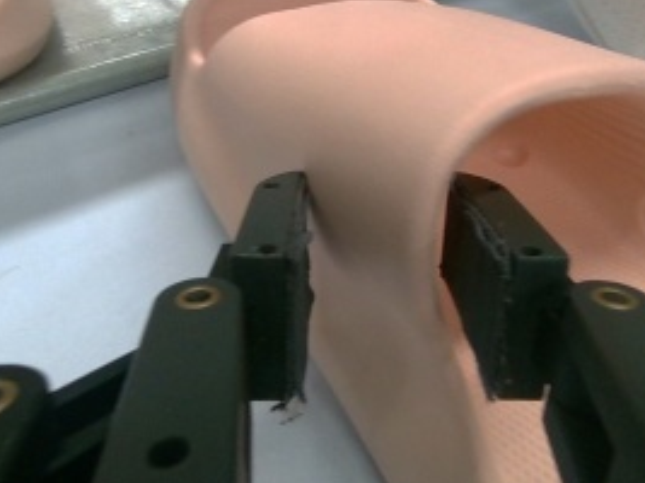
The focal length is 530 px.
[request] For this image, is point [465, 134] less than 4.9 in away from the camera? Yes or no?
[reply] Yes
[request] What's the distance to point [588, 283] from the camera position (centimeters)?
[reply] Roughly 7.4 cm.
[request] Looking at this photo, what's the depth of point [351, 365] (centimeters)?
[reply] I'd estimate 10.8 cm.
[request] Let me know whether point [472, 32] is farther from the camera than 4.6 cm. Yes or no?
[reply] Yes
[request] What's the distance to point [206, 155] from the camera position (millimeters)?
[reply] Estimated at 145 mm.
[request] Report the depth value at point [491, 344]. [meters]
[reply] About 0.080 m from the camera.
